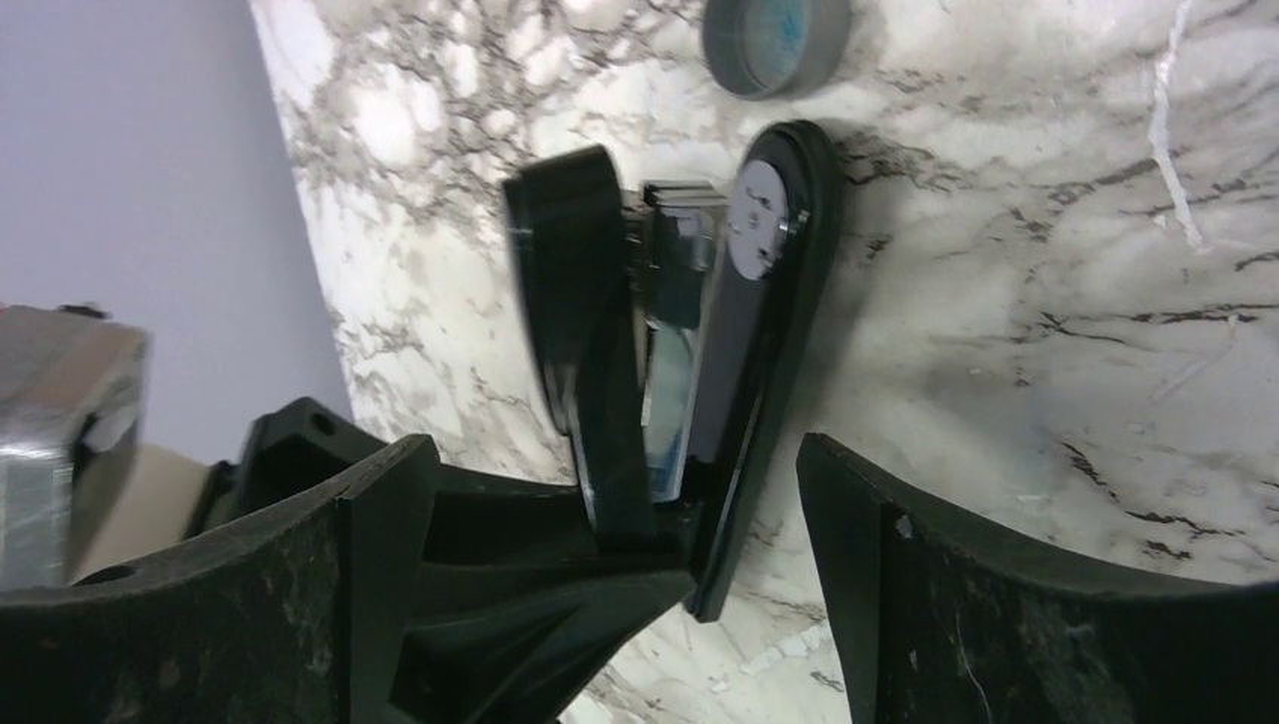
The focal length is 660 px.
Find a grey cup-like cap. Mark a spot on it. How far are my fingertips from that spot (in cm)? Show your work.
Where the fingertips would meet: pixel (620, 449), depth: about 14.9 cm
Grey cup-like cap: pixel (774, 41), depth: about 15.1 cm
Ahead = object depth - fingertip depth = 15.1 - 14.9 = 0.2 cm
Right of the fingertips: about 3.6 cm
Down from the fingertips: about -9.4 cm
Total distance = sqrt(ahead^2 + right^2 + down^2) = sqrt(0.2^2 + 3.6^2 + (-9.4)^2) = 10.1 cm
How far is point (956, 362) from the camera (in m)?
0.149
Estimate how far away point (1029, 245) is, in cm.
13.1
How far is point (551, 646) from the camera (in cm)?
18.8
